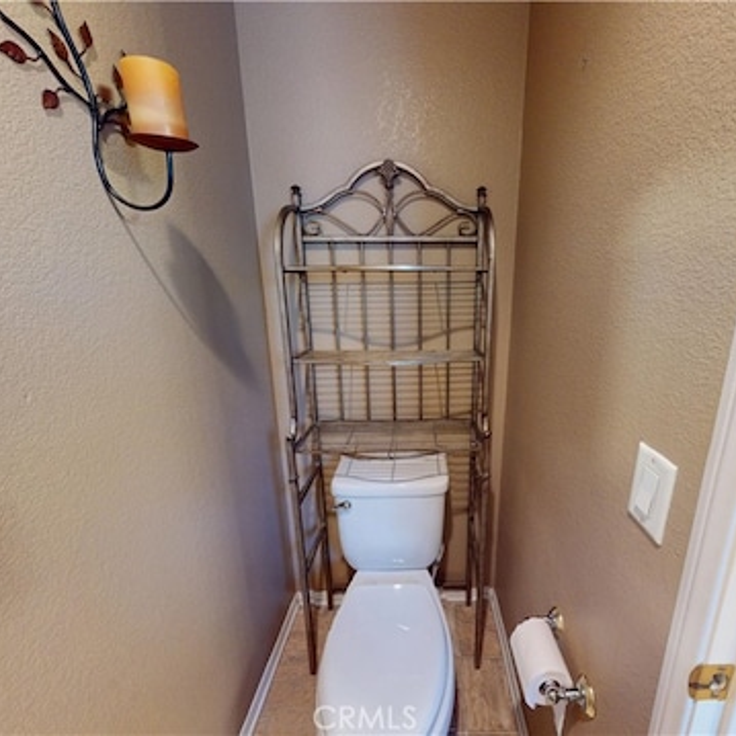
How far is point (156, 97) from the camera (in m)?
0.631
